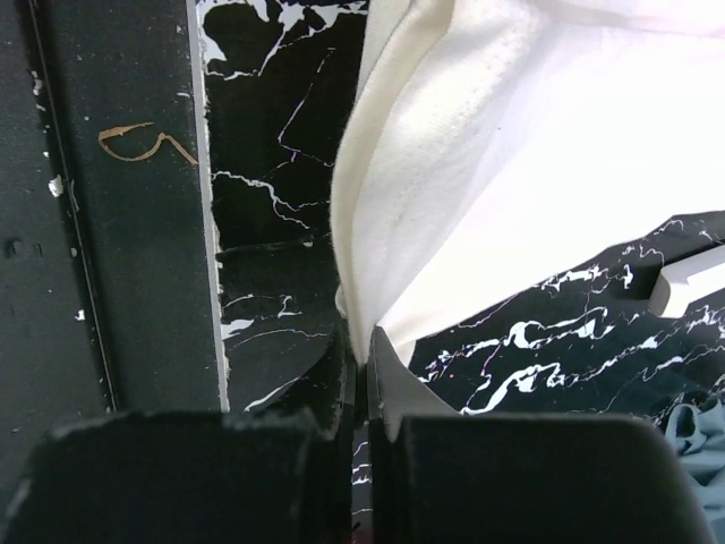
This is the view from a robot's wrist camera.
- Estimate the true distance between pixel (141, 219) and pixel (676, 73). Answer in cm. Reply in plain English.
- Close to 27.1 centimeters.
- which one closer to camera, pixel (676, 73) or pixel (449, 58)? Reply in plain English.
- Pixel (449, 58), it seems.
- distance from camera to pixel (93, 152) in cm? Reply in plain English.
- It's about 14.1 centimeters away.
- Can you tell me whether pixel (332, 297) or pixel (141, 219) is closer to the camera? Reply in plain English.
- Pixel (141, 219), it seems.
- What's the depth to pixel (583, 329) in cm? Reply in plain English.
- Depth: 31.7 centimeters.
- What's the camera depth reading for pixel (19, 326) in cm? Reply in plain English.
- Looks like 13.9 centimeters.
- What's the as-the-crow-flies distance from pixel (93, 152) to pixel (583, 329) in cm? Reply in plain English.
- They're about 31.1 centimeters apart.
